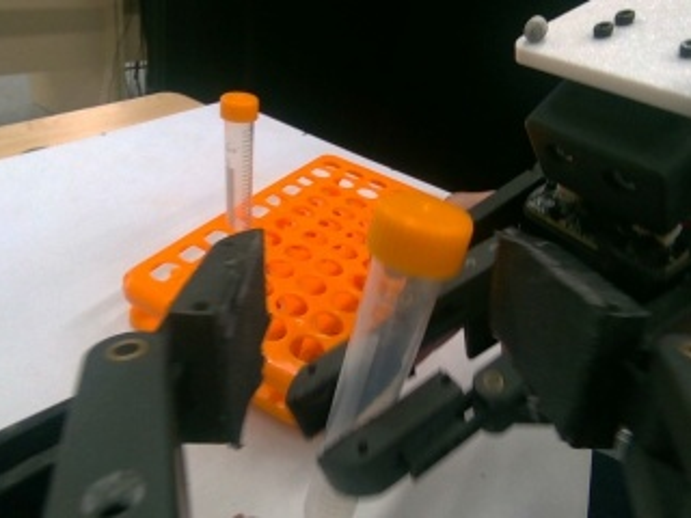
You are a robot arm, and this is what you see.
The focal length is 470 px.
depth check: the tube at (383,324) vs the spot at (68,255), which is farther the spot at (68,255)
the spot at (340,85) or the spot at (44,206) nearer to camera the spot at (44,206)
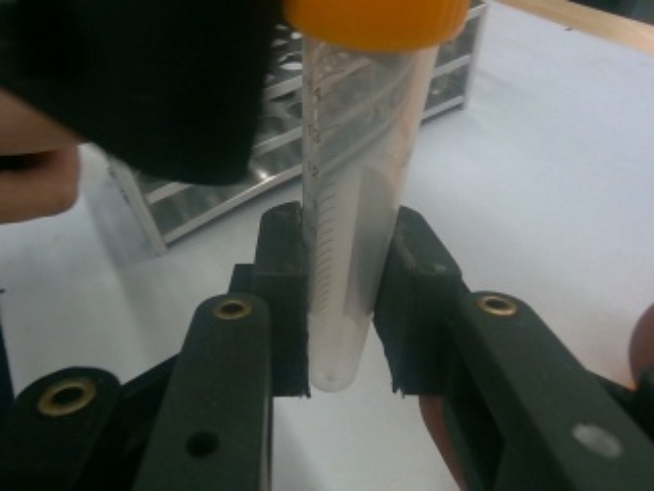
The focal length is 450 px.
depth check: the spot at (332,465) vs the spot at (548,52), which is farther the spot at (548,52)
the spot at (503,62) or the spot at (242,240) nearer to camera the spot at (242,240)
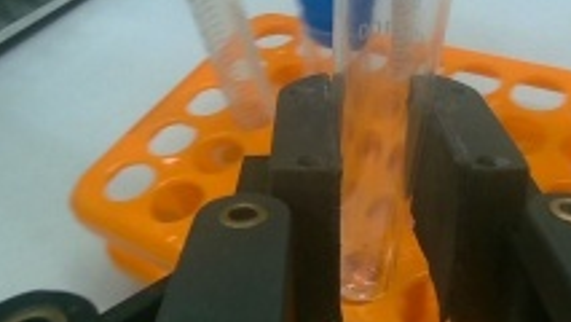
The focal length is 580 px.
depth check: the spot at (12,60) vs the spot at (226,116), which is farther the spot at (12,60)
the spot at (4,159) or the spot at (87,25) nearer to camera the spot at (4,159)
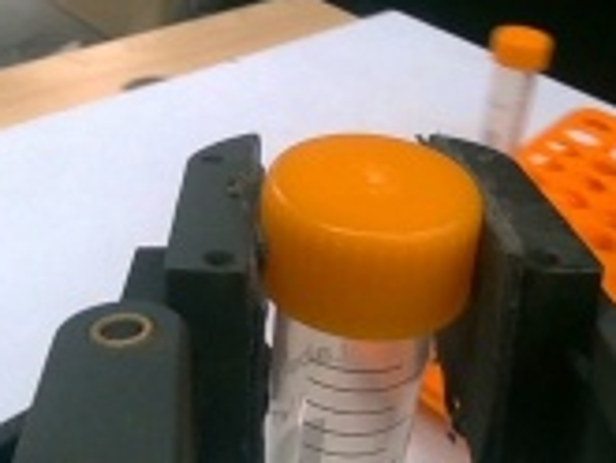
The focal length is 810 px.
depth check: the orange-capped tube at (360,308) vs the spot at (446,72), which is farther the spot at (446,72)
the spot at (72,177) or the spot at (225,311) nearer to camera the spot at (225,311)
